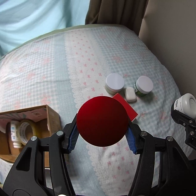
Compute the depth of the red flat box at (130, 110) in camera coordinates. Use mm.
294 mm

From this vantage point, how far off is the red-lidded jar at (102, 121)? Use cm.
8.6 cm

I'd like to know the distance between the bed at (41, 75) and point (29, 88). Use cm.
8.7 cm

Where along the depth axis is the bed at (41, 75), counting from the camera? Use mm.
364 mm

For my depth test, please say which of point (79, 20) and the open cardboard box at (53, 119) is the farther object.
Point (79, 20)

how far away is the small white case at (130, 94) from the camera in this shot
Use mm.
336 mm

